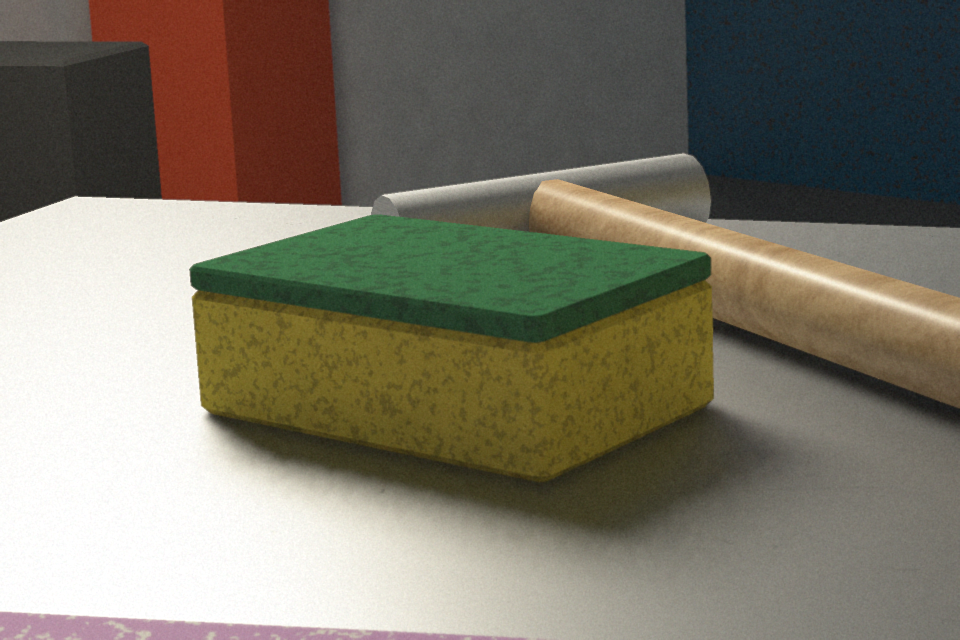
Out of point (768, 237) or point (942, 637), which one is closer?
point (942, 637)

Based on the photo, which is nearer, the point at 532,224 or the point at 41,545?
the point at 41,545

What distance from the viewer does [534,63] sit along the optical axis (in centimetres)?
410.8

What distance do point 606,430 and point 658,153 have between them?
13.105 feet

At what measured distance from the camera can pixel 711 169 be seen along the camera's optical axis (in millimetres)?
4455

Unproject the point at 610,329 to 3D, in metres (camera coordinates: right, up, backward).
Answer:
(0.029, -0.002, -0.457)

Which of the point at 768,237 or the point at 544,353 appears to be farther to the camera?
the point at 768,237

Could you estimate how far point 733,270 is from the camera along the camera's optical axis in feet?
1.794

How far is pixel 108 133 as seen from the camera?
1604mm

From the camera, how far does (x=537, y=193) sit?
0.647 metres

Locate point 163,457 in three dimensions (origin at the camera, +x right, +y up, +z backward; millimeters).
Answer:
(-73, -32, -477)

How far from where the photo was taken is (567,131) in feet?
13.798

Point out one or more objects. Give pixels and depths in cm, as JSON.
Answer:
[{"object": "sponge", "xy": [457, 340], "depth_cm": 45.1}]

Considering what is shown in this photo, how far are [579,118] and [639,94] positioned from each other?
19.1 centimetres

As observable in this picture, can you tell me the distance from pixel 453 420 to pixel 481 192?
0.197m

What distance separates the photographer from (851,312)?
501 millimetres

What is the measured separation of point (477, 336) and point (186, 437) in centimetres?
8.5

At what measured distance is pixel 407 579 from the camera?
39.6 cm
